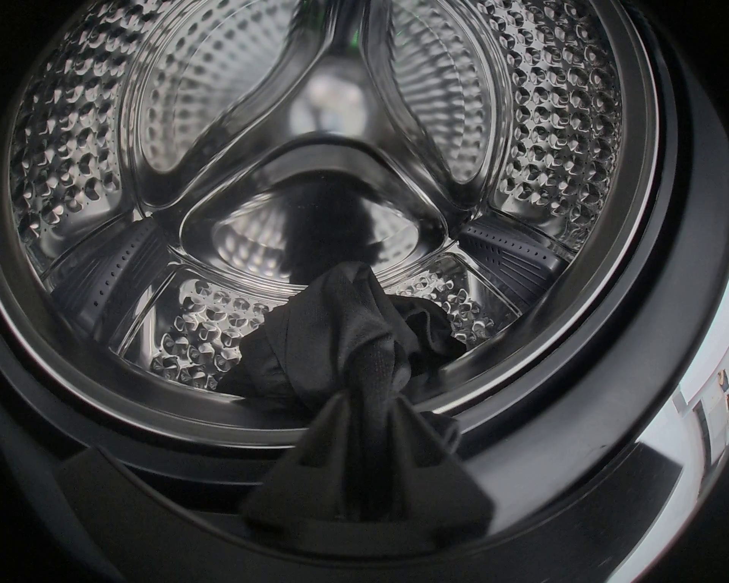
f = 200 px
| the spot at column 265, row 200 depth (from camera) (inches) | 7.8 |
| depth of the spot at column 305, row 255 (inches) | 10.8 |
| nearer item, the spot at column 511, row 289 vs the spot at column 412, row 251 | spot at column 511, row 289 |
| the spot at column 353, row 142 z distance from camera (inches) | 6.9 |
